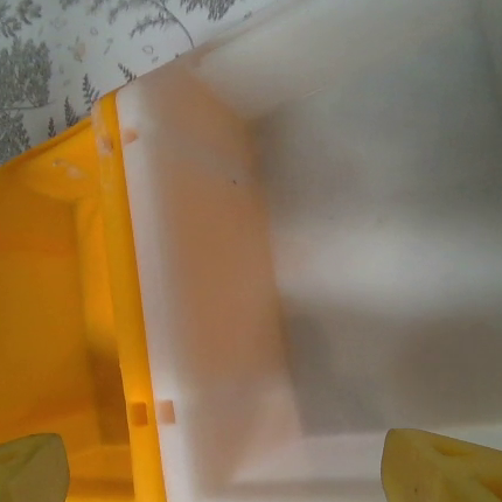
<question>How far is the white bin located at column 193, row 349 laterally from where the fingertips are (centimetres)? Tell me briefly.</question>
<answer>Roughly 0.9 centimeters to the left.</answer>
<question>What lateral offset separates the yellow-orange bin located at column 18, row 349 from the gripper's fingertips (centimetres)? Answer in a sentence.</question>
<answer>It comes to 9.8 centimeters to the left.</answer>
<question>What's the distance to the yellow-orange bin located at column 18, row 349 from the camera position (centimetres)? Tell me briefly.</question>
<answer>About 22.1 centimeters from the camera.</answer>
<question>Forward gap along the gripper's pointing direction between gripper tips and the white bin located at column 193, row 349 (centimetres)? Tell me briefly.</question>
<answer>5.1 centimeters forward.</answer>
